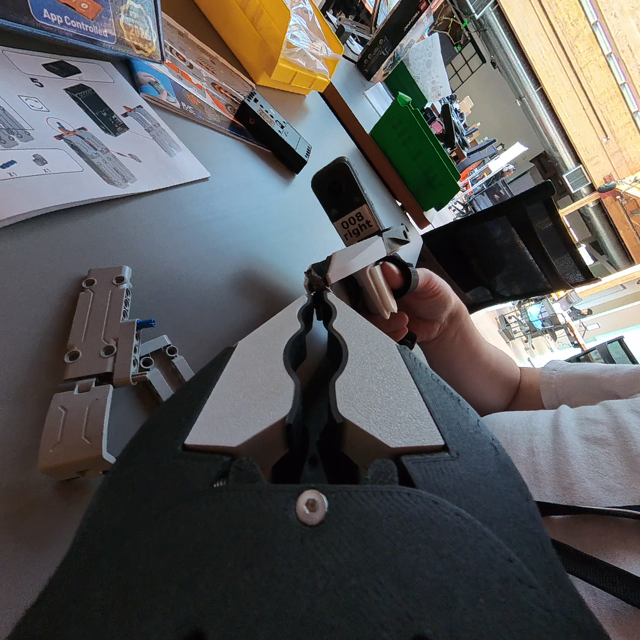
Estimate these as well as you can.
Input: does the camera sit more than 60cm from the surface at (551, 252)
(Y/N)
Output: Y.
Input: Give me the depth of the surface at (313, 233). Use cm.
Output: 37cm.
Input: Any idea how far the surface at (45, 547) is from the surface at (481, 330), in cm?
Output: 410cm.
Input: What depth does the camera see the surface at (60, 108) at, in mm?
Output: 199mm.
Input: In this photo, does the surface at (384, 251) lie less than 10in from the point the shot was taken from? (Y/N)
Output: Y.
